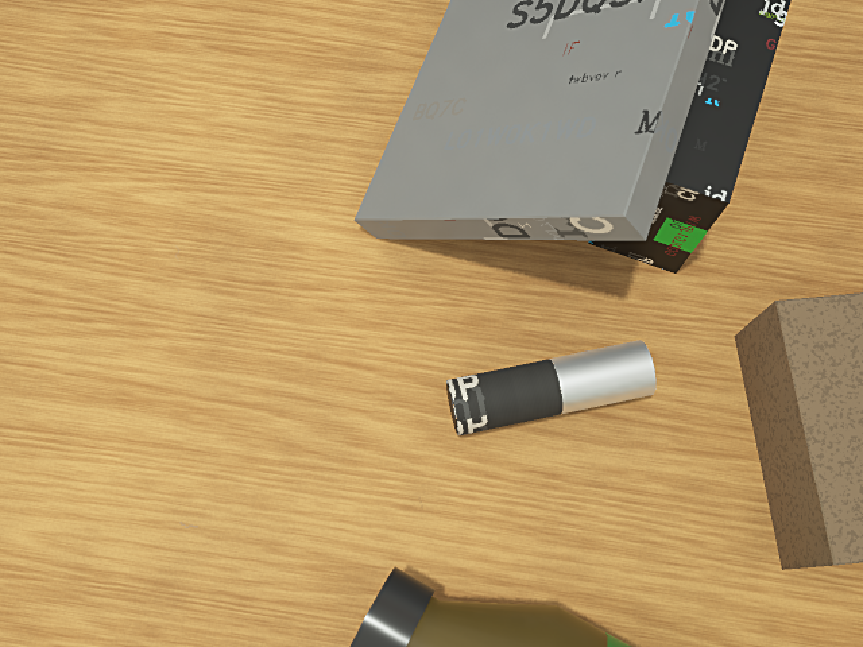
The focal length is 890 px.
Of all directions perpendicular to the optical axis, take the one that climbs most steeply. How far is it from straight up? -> 73 degrees
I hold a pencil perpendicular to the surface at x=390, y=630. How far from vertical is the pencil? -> 0 degrees
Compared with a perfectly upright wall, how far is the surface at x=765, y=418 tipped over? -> 0 degrees
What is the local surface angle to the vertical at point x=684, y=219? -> 0 degrees
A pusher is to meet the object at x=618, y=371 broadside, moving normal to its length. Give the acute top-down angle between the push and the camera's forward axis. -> 12 degrees
